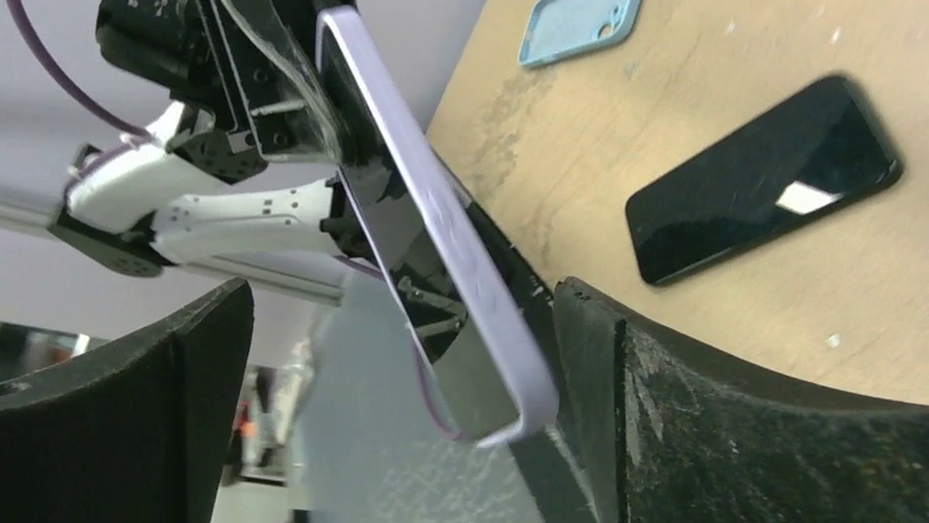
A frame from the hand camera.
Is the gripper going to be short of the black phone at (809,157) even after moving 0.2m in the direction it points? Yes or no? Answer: no
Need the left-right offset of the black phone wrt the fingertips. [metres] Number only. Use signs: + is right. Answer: 0.209
